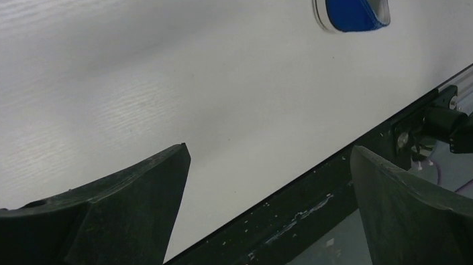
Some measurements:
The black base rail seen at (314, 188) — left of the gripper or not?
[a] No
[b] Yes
[a] No
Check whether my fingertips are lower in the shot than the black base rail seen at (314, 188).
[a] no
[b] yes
[a] no
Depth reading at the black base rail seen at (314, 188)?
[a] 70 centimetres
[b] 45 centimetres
[b] 45 centimetres
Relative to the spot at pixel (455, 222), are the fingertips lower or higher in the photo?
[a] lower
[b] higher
[b] higher
